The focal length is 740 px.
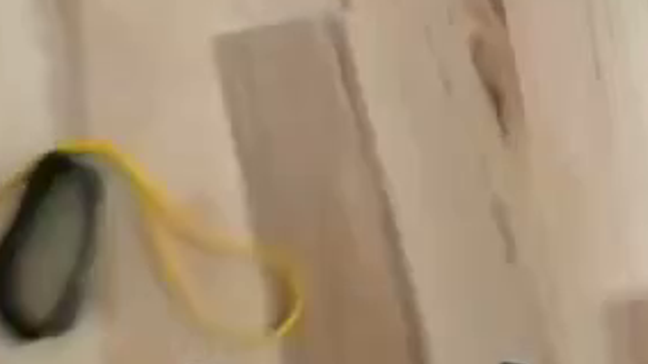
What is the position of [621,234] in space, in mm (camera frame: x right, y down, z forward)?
(89, 16, 228)

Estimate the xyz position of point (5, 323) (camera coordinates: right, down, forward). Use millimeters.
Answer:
(-87, 39, 197)

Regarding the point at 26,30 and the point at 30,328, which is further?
the point at 26,30

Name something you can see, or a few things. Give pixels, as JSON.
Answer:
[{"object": "yellowish band", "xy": [159, 214]}]

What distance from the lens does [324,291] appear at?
0.220m

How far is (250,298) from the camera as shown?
219 mm

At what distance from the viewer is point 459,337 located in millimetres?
222

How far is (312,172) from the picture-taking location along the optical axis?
0.223m

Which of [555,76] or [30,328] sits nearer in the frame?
[30,328]

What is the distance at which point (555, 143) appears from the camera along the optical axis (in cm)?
22.9

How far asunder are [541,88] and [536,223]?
0.040 metres

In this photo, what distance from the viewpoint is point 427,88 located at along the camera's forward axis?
22.8 centimetres

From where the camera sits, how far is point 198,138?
222 millimetres

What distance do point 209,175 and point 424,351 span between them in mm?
83

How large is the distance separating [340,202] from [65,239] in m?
0.080

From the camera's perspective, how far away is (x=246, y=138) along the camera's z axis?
0.223m
